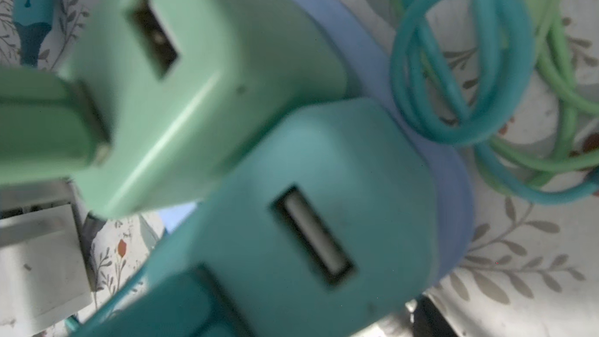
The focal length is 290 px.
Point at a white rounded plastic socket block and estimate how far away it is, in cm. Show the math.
Position in the image: (40, 289)
Endpoints: (5, 218), (32, 335)
Size in the image = sqrt((32 - 5)**2 + (335 - 218)**2) = 120 px
Real size ~ 5.5 cm
Distance = focal length * real size / size in the image = 290 * 5.5 / 120 = 13.3 cm
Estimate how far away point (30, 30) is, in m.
0.145
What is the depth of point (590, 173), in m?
0.088
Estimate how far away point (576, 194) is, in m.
0.088
